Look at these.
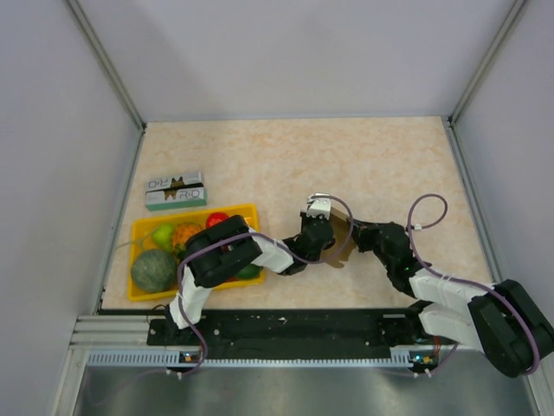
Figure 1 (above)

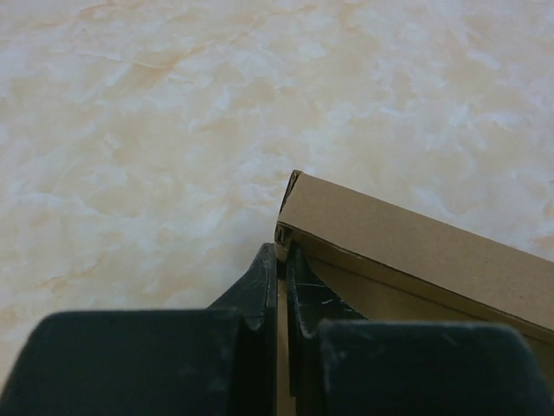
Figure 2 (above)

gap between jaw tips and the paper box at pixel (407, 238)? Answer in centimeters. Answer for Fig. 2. 5.2
